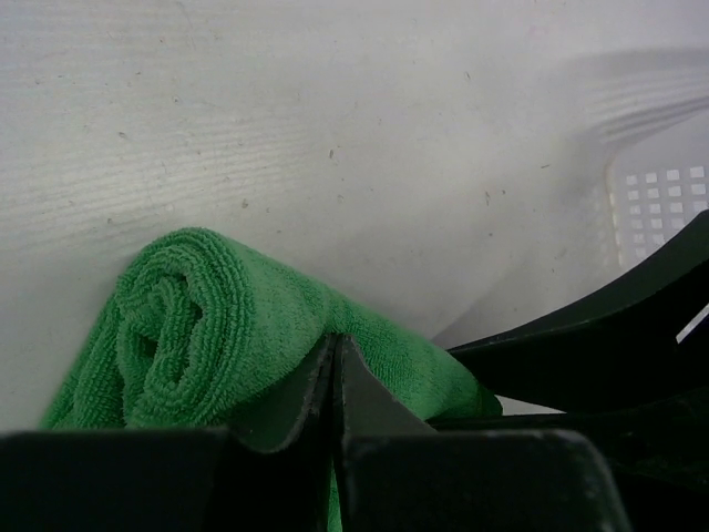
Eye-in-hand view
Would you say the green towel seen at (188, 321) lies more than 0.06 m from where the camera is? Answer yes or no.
yes
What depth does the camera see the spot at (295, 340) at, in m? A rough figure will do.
0.12 m
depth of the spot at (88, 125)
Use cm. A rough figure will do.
13 cm
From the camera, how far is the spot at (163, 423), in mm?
109 mm
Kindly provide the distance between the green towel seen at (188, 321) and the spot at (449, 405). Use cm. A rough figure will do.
11 cm
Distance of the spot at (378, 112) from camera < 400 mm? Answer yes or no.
yes
